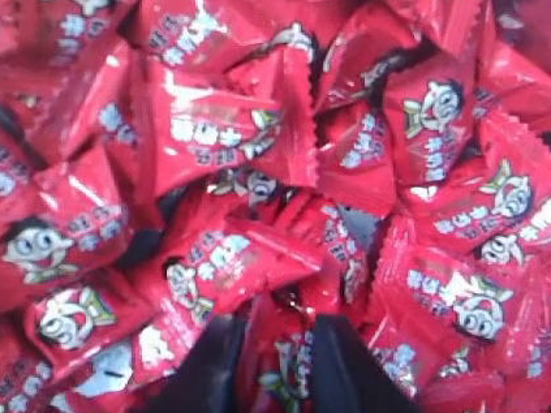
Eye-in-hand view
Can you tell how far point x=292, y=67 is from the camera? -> about 14 centimeters
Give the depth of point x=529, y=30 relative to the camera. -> about 16 centimeters
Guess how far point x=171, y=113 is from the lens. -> about 13 centimeters
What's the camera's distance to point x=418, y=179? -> about 16 centimeters
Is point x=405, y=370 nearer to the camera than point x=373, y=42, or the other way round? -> point x=373, y=42
